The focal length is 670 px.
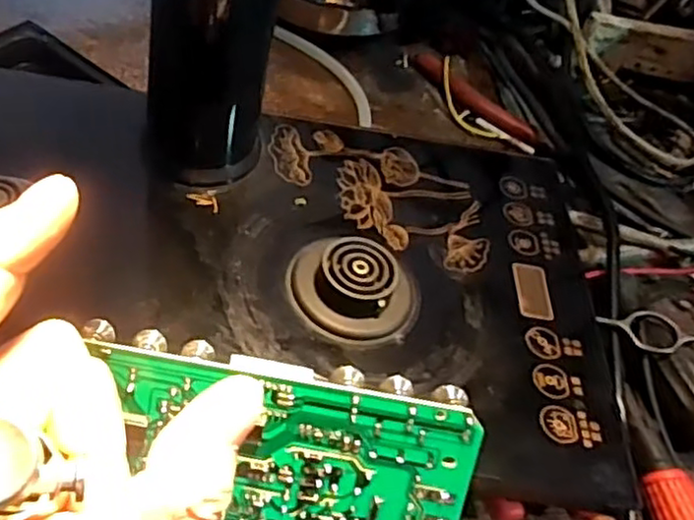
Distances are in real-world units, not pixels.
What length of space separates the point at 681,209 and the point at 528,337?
0.214m

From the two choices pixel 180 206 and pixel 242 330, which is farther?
pixel 180 206

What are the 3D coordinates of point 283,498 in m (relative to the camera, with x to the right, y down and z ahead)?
(-0.025, 0.088, 0.252)

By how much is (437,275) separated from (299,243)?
0.067 m

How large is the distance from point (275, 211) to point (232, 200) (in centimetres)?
2.2

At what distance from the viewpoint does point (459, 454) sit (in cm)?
25.2

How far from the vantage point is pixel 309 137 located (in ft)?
1.251

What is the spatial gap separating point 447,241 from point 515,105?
0.650 feet

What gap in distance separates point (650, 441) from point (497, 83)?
283mm

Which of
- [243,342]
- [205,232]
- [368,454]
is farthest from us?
[205,232]

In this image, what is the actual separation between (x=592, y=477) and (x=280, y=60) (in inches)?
13.21

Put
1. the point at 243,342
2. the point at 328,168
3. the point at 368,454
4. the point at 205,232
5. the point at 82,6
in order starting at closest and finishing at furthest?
the point at 368,454, the point at 243,342, the point at 205,232, the point at 328,168, the point at 82,6

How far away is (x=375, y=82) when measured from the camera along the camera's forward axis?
0.501 m

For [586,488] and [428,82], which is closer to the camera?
[586,488]

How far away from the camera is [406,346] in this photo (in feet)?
1.011

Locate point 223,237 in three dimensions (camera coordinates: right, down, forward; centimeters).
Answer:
(-6.1, -1.1, 32.0)

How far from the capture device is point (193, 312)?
11.39 inches

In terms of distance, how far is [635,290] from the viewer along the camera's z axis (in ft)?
1.328

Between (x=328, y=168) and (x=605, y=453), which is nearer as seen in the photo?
(x=605, y=453)

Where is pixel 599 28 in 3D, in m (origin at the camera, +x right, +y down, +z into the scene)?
(0.178, -0.171, 0.536)

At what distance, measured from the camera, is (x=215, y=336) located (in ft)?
0.933

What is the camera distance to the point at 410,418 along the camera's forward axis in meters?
0.247

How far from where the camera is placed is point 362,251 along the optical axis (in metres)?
0.314
